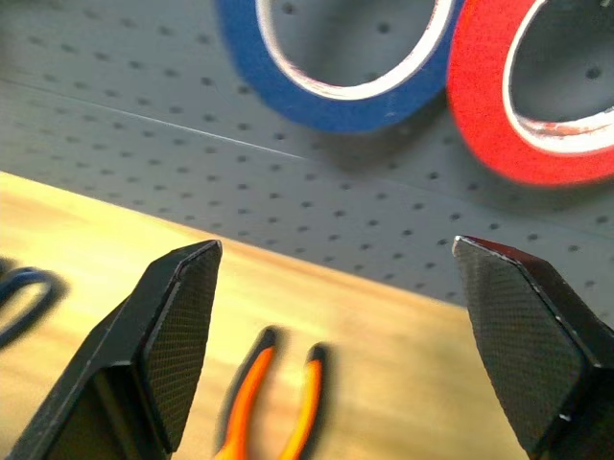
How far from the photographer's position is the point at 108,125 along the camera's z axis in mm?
307

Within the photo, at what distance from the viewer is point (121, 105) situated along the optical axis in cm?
28.8

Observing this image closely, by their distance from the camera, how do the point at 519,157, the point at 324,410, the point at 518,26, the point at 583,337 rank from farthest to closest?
the point at 324,410
the point at 519,157
the point at 518,26
the point at 583,337

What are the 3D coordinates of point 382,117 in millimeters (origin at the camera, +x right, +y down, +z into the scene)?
(44, -60, 204)

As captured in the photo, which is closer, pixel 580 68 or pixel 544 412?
pixel 544 412

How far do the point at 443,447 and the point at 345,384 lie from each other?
0.07m

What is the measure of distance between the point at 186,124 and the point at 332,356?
0.20 meters

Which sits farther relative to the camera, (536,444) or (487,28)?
(487,28)

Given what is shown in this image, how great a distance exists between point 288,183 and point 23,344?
0.22m

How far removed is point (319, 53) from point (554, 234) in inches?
7.72

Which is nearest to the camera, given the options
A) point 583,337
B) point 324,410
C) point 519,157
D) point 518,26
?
point 583,337

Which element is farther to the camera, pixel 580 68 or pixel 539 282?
pixel 580 68

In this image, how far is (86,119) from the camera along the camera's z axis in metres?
0.31

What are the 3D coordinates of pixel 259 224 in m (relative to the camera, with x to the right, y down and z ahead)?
(-0.035, -0.003, 0.335)

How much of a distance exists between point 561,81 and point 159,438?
8.52 inches

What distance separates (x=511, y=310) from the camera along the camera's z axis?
0.07 m

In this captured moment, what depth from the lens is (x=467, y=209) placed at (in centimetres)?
26.1

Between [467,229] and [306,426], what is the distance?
0.17 metres

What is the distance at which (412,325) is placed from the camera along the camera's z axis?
289 millimetres

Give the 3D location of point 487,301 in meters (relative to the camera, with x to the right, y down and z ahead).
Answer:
(0.043, 0.017, 0.086)

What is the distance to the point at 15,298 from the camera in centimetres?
28.3

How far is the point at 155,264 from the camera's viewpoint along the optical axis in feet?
0.26

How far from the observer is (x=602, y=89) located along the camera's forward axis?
7.06 inches
